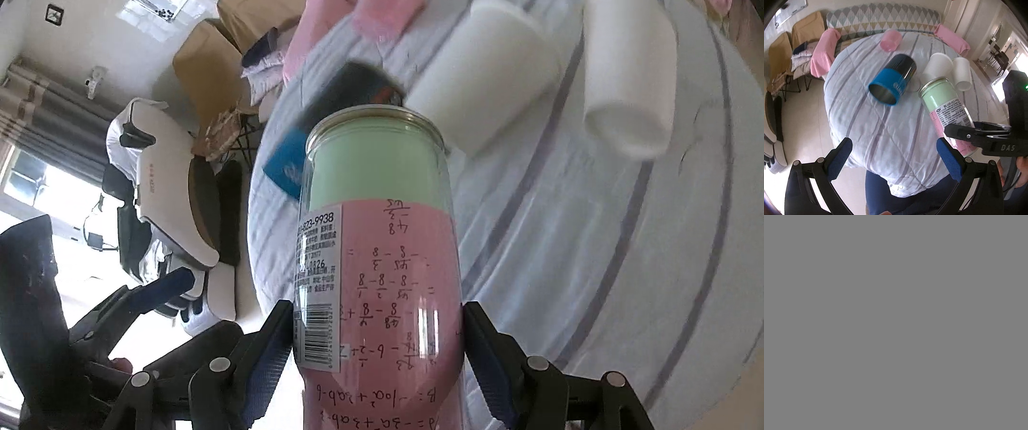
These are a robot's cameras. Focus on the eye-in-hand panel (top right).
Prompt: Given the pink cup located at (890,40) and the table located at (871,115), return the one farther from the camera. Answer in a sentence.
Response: Of the pink cup located at (890,40) and the table located at (871,115), the more distant from the viewpoint is the pink cup.

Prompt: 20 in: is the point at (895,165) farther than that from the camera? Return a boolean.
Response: false

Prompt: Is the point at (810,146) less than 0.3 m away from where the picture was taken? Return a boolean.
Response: false

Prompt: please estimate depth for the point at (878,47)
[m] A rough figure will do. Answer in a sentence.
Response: The distance between the lens and the point at (878,47) is 0.30 m.

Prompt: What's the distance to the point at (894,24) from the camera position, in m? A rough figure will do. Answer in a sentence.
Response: The z-distance from the camera to the point at (894,24) is 0.95 m.

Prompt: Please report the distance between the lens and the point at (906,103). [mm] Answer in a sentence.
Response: The distance from the camera to the point at (906,103) is 219 mm.

